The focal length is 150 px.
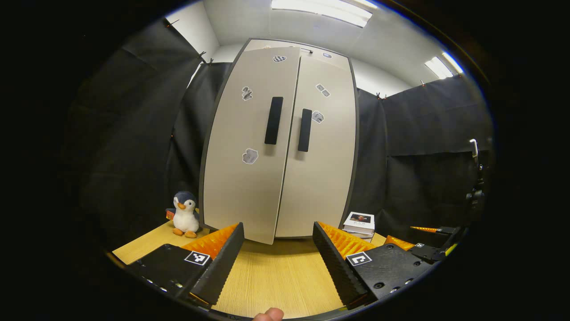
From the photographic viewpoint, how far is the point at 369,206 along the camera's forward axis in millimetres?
732

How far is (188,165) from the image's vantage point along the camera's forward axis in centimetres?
71.6

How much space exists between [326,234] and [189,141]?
0.881 meters

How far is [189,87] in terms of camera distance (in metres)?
0.681

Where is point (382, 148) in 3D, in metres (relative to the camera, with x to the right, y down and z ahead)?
(0.596, -0.094, 0.716)

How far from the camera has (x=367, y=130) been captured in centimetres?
70.5

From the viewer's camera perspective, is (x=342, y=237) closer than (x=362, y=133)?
Yes

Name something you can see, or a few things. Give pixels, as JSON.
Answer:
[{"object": "plush penguin", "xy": [185, 216]}]

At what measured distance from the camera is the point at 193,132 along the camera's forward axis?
71.7 cm

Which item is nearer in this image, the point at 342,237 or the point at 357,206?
the point at 342,237

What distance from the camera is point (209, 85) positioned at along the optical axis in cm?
72.8

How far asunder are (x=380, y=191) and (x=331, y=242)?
34.20 inches

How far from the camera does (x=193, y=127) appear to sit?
28.17 inches

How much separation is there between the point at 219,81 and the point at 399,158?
4.165 ft

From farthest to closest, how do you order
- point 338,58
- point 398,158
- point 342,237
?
1. point 398,158
2. point 338,58
3. point 342,237

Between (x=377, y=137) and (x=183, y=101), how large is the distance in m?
1.259

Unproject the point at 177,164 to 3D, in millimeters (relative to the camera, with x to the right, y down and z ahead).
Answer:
(-657, 20, 693)

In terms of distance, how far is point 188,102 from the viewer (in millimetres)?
695
